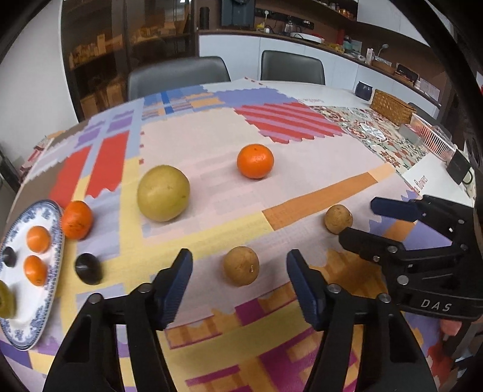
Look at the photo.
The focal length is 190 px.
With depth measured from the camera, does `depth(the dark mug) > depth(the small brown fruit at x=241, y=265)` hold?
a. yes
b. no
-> a.
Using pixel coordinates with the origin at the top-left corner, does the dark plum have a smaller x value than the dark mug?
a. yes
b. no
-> a.
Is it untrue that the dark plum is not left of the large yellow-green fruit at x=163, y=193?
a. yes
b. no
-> a.
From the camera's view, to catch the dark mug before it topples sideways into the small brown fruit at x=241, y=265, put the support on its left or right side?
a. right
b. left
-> b.
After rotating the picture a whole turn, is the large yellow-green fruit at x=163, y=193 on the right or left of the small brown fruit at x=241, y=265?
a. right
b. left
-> b.
